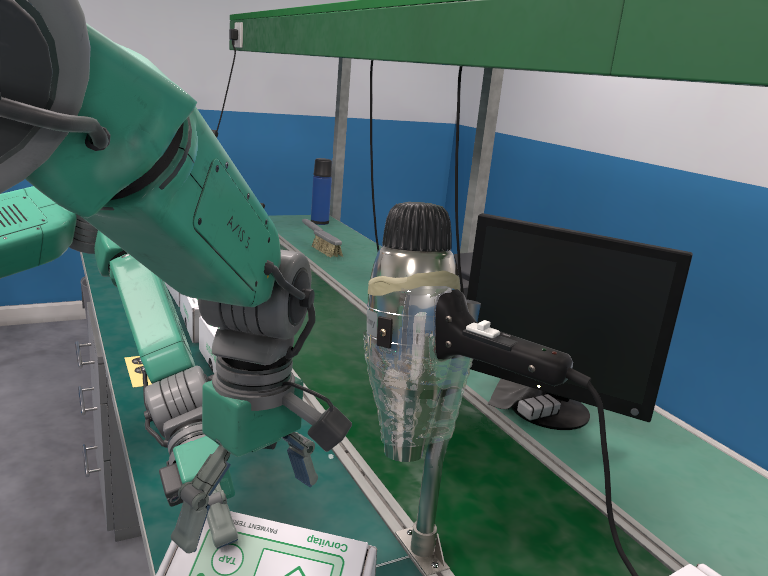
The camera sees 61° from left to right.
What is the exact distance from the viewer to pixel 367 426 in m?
1.199

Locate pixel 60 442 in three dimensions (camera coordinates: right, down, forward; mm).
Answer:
(-1169, 558, 2342)

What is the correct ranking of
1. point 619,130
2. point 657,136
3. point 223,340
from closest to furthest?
point 223,340 → point 657,136 → point 619,130

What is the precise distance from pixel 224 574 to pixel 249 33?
6.489 feet

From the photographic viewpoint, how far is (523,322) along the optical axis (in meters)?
1.245

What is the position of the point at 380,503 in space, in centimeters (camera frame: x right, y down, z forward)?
(-0.5, 32.7, 98.3)

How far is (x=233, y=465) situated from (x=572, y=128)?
2.638 m

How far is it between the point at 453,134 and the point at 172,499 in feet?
11.873

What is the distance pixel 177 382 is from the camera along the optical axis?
0.799 m

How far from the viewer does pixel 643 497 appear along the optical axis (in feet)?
3.496

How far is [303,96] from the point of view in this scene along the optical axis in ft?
11.688

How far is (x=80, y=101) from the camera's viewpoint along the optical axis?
0.779ft

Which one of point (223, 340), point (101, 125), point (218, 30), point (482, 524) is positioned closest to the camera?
point (101, 125)

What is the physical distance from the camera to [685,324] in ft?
8.765

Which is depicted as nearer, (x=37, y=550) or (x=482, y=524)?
(x=482, y=524)

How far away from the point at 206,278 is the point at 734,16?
62.3 centimetres

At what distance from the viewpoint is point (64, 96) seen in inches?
9.05

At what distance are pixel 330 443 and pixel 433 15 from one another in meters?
0.931

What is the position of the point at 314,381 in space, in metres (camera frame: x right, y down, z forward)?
(-0.145, 0.195, 1.350)

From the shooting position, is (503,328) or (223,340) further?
(503,328)

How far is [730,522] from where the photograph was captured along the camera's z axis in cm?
102.3

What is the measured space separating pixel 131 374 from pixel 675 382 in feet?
7.420

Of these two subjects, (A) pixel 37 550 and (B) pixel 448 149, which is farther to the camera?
(B) pixel 448 149
